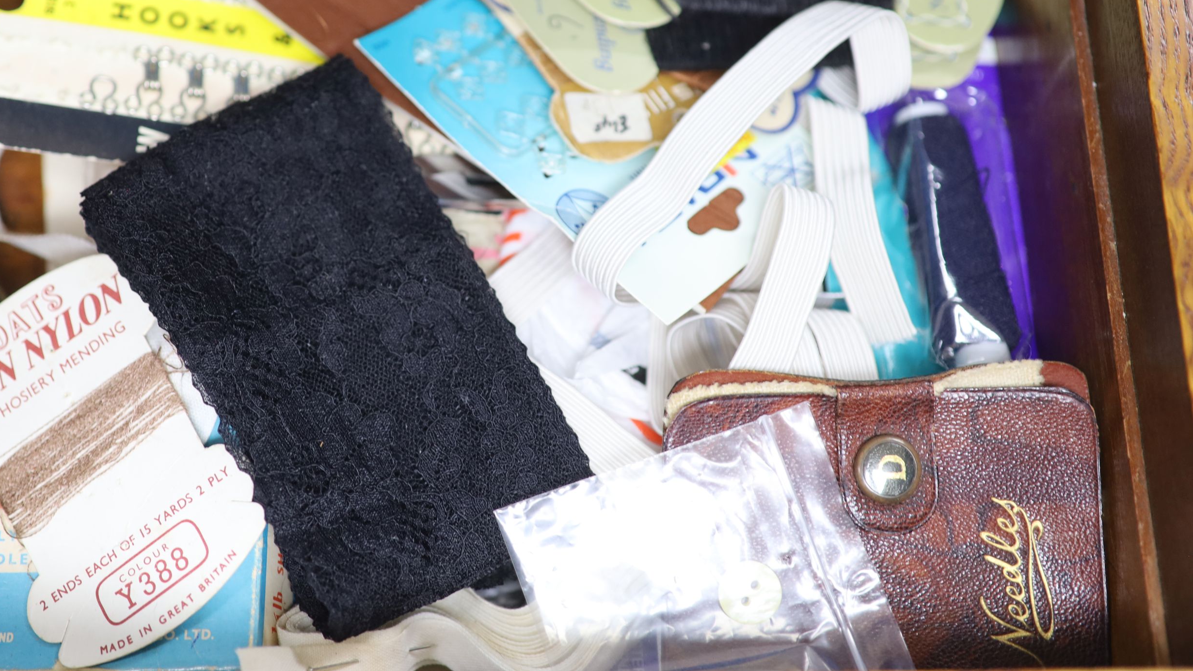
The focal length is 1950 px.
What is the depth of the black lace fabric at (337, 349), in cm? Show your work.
Endpoints: (212, 119), (476, 587)
Actual size ~ 11.4 cm
Size in the image = sqrt((476 - 212)**2 + (587 - 119)**2) = 537 px
Depth = focal length * actual size / size in the image = 1950 * 11.4 / 537 = 41.4 cm
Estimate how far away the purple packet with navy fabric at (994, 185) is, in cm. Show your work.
Endpoints: (974, 66), (1029, 358)
Actual size ~ 6.9 cm
Size in the image = sqrt((1029 - 974)**2 + (358 - 66)**2) = 297 px
Depth = focal length * actual size / size in the image = 1950 * 6.9 / 297 = 45.3 cm
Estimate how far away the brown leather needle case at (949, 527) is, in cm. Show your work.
Endpoints: (665, 449), (1098, 449)
Actual size ~ 8.9 cm
Size in the image = 1098 - 665 = 433 px
Depth = focal length * actual size / size in the image = 1950 * 8.9 / 433 = 40.1 cm
